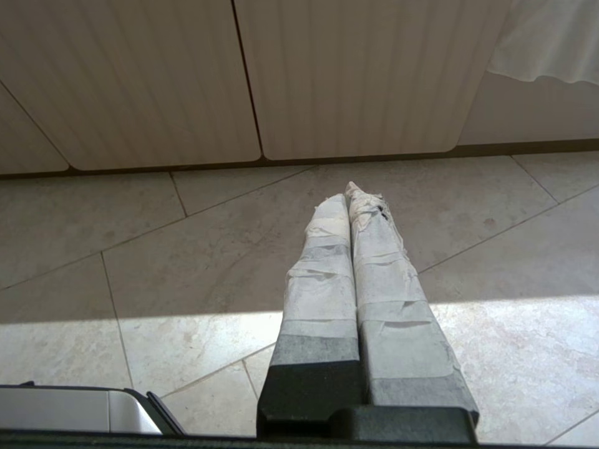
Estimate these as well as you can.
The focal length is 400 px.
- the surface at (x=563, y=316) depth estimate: 708 mm
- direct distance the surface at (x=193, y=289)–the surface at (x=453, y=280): 500 mm
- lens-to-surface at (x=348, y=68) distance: 686 mm
